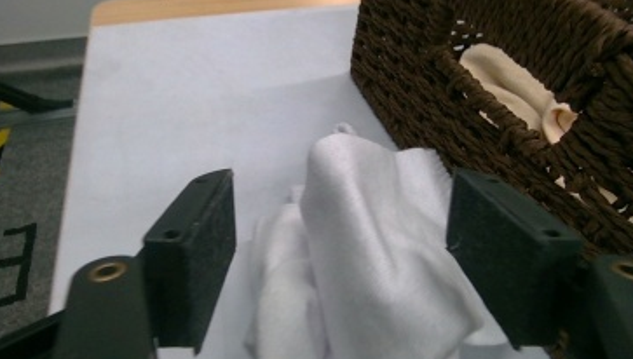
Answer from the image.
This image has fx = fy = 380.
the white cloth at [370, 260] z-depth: 11.5 cm.
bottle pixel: Not visible.
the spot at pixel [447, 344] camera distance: 10.1 cm.
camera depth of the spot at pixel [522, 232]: 7.3 cm.
